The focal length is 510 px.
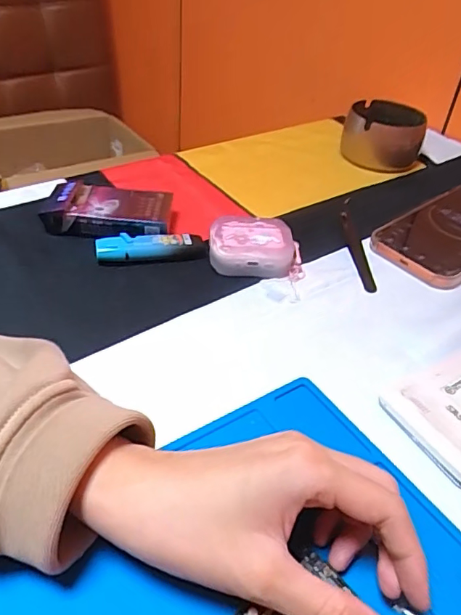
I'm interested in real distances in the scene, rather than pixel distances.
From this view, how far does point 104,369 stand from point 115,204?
16.5 centimetres

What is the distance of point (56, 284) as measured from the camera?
397 mm

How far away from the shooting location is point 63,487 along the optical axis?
200 mm

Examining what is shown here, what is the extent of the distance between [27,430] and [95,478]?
35 mm

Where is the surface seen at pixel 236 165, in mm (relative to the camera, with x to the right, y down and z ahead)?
(6, -155, 559)

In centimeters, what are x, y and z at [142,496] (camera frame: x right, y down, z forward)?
(-3.5, 7.5, 20.6)

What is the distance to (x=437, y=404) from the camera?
0.995 ft

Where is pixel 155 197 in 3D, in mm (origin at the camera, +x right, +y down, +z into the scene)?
(-64, -94, 440)

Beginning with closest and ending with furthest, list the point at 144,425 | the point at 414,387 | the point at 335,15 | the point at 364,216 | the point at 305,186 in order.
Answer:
the point at 144,425
the point at 414,387
the point at 364,216
the point at 305,186
the point at 335,15

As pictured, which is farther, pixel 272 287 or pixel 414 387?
pixel 272 287

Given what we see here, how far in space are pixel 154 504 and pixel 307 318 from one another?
0.656ft

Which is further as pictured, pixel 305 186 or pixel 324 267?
pixel 305 186

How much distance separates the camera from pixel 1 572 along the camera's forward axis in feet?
0.74

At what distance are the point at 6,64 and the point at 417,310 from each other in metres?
1.14

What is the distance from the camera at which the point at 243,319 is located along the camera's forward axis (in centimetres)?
36.5

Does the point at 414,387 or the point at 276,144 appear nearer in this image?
the point at 414,387

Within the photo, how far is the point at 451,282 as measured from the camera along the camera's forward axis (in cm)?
40.6

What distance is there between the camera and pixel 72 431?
21.5 cm

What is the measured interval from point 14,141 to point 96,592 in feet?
3.46

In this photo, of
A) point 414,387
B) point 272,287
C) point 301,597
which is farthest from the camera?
point 272,287

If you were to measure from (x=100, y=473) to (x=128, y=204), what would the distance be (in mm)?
270

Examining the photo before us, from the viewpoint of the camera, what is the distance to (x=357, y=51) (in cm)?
149.5

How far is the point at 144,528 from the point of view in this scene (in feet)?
0.66
